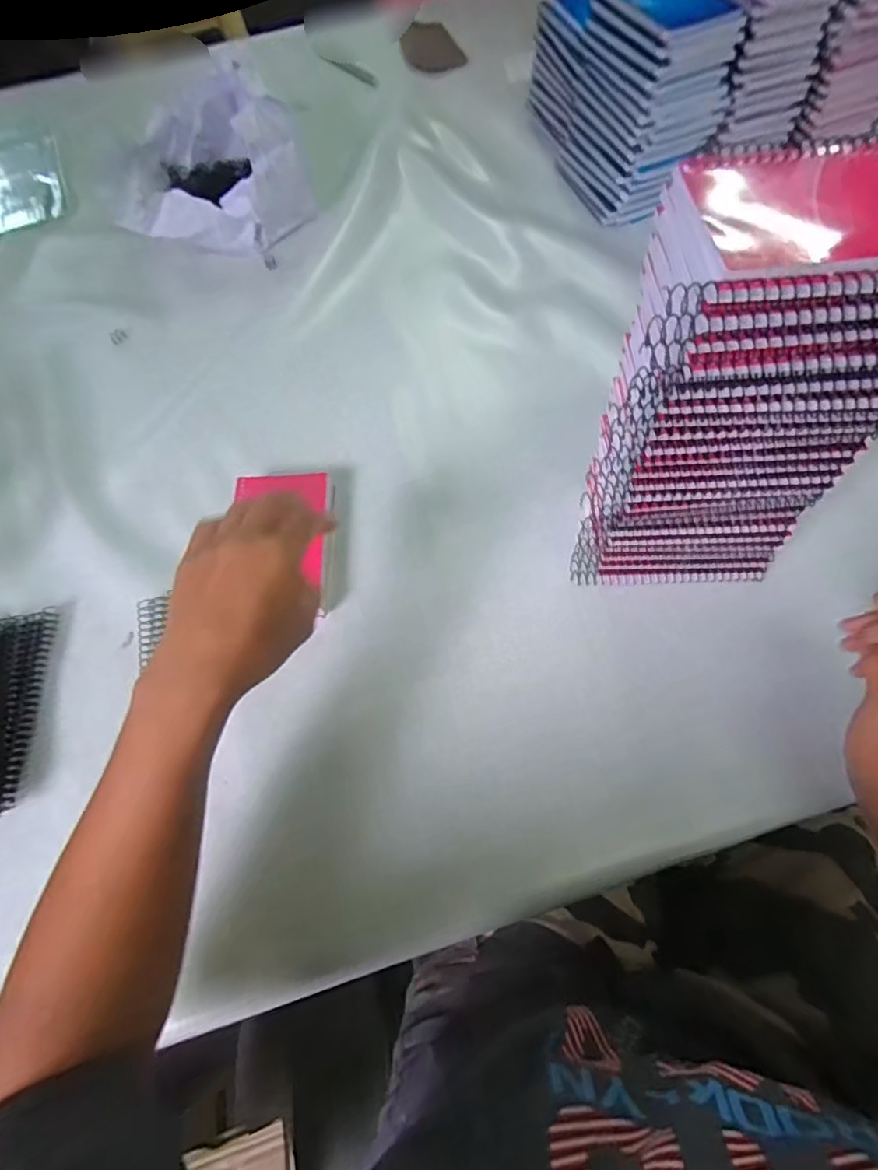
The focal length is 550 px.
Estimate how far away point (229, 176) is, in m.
0.583
